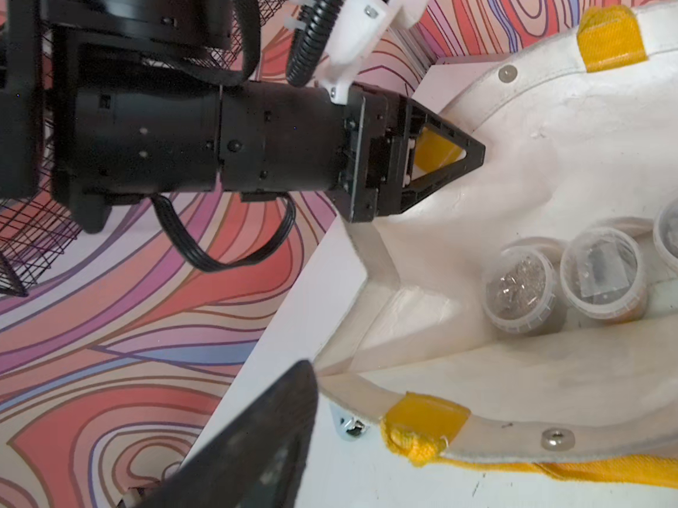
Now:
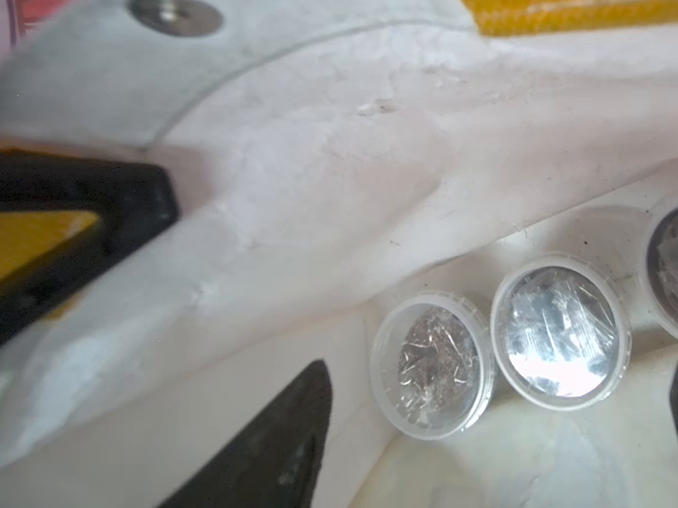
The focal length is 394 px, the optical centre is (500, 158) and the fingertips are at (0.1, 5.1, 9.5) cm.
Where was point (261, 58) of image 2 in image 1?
[517, 94]
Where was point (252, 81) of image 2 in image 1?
[509, 106]
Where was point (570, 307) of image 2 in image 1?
[611, 256]
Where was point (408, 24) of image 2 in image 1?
[565, 75]
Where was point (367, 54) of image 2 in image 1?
[547, 93]
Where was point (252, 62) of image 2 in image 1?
[514, 96]
